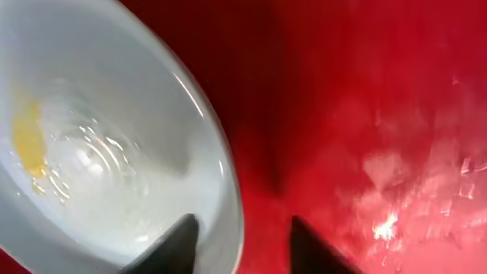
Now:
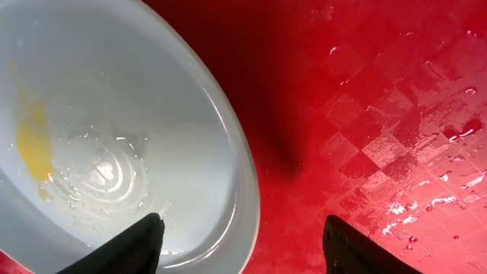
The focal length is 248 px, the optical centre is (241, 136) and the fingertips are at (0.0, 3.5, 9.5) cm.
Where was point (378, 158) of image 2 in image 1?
[378, 178]
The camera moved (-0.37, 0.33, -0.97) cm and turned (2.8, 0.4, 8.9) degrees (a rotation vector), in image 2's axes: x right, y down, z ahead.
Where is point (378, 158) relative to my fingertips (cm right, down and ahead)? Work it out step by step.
In image 1: (378, 178)
Lens distortion: small
Corrected for the turn = (378, 178) rotated by (-2.8, -0.4, -8.9) degrees = (383, 169)
Disparity in y = 169 - 158 = 11 px
Pixels from centre = 169 - 136 = 33 px
Depth = (focal length * move down - pixels from centre * move ahead) / disparity = (248 * 0.33 - 33 * (-0.97)) / 11 = (81.84 - (-32.01)) / 11 = 113.85 / 11 = 10.3 cm
Right of the camera = (x - centre x) * depth / focal length = (378 - 241) * 10.3 / 248 = 5.7 cm
Down from the camera = (y - centre y) * depth / focal length = (158 - 136) * 10.3 / 248 = 0.9 cm
Offset = (right, down, depth) - fingertips = (5.7, 0.9, 10.3) - (0.0, 3.5, 9.5) = (5.7, -2.6, 0.8) cm
Would the fingertips close on that exact spot? no
